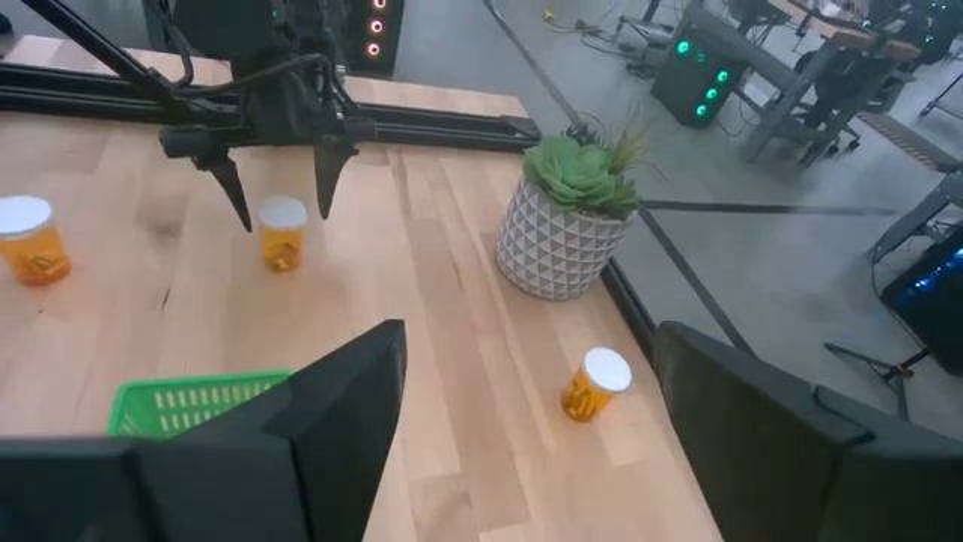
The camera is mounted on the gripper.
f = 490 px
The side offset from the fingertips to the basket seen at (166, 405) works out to 232 millimetres left.
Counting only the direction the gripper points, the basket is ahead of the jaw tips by 189 millimetres.
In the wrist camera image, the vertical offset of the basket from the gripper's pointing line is 151 millimetres down.
